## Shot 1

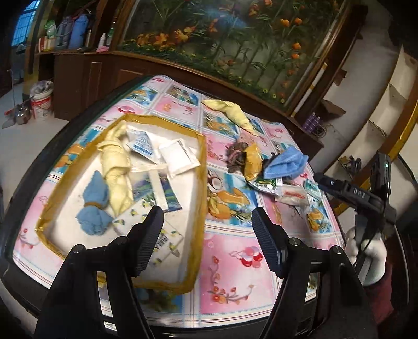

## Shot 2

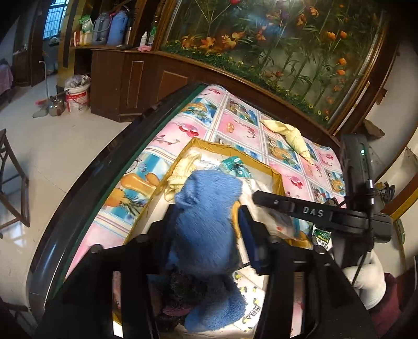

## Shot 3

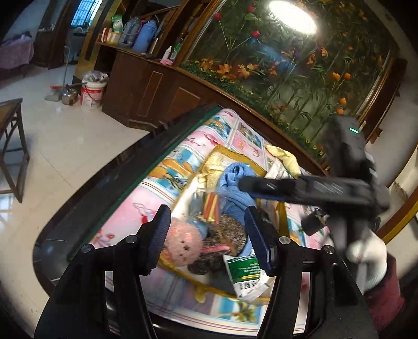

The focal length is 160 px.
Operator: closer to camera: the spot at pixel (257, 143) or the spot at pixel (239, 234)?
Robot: the spot at pixel (239, 234)
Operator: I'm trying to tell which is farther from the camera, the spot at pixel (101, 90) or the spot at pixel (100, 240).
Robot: the spot at pixel (101, 90)
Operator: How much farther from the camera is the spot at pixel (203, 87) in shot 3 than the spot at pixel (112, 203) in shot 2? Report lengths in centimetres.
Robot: 108.3 centimeters
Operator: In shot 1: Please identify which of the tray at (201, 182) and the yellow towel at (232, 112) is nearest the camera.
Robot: the tray
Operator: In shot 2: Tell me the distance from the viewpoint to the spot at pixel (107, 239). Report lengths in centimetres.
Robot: 14.9 centimeters
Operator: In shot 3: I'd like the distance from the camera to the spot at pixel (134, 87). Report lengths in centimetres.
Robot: 120.8 centimeters
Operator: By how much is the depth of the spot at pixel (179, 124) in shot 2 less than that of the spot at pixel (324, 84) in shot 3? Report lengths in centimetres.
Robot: 68.6 centimeters
